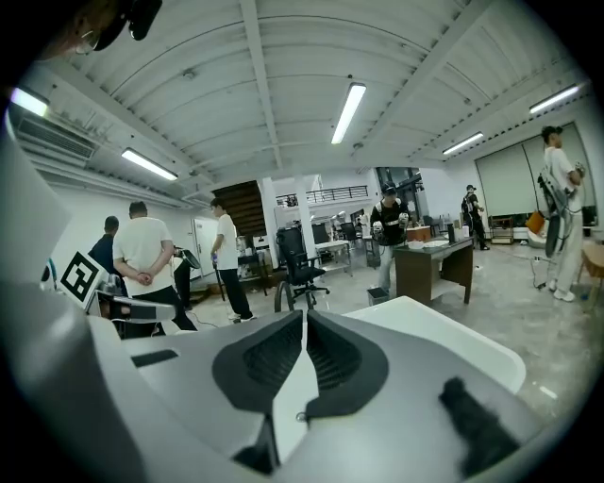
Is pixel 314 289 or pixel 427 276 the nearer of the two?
pixel 427 276

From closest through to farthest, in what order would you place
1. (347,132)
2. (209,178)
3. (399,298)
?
(399,298)
(347,132)
(209,178)

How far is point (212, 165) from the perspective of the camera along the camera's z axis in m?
2.605

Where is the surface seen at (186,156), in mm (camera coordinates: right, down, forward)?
(-2227, -1614, 1975)

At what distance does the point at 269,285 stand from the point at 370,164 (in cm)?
403.9

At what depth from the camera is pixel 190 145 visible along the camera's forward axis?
1.786 metres

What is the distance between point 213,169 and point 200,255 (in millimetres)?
3099

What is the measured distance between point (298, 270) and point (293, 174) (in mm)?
2376

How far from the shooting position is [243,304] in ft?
5.907

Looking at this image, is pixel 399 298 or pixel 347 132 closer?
pixel 399 298

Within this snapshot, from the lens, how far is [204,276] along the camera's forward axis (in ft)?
14.201

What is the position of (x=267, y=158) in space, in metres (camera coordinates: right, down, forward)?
(-0.858, -1.904, 2.946)

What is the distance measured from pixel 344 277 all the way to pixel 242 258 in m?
2.210

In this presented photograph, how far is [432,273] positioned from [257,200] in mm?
4332

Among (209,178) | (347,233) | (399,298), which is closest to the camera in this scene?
(399,298)

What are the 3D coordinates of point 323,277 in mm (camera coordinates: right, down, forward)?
(435, 860, 3330)

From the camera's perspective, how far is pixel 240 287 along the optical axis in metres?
1.828

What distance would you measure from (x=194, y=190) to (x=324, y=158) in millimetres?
3482

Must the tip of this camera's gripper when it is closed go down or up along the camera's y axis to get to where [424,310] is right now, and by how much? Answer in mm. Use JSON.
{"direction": "down", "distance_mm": 310}

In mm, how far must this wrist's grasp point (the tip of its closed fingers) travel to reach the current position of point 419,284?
1450

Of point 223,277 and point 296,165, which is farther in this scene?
point 296,165

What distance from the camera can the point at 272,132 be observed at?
1.907 meters

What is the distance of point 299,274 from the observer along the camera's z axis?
217.3cm

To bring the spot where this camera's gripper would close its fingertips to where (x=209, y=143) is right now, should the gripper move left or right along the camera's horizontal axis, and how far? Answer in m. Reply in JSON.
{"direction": "left", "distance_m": 1.666}

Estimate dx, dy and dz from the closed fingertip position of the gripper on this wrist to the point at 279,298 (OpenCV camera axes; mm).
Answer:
(-87, 160, 404)

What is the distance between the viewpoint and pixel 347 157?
3291mm

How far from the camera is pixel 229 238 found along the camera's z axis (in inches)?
69.31
